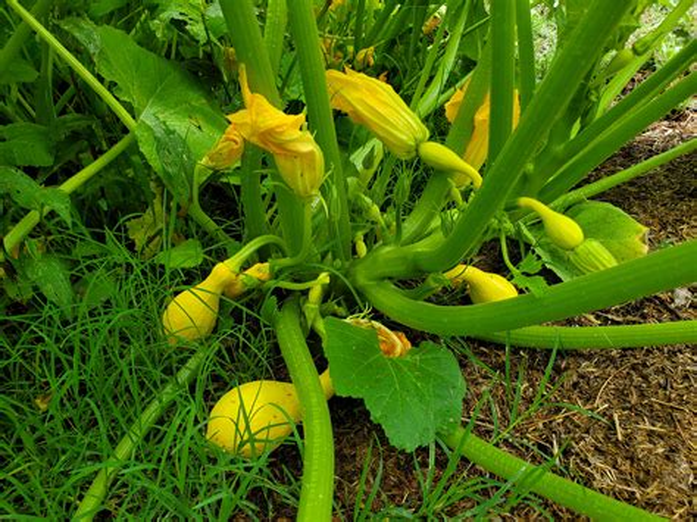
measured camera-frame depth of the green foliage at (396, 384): 4.4 feet.
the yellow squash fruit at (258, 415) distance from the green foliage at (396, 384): 0.5 feet.
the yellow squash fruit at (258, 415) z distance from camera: 4.5 feet.
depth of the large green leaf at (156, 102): 5.1 feet.
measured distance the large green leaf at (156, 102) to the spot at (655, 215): 2.5 feet.
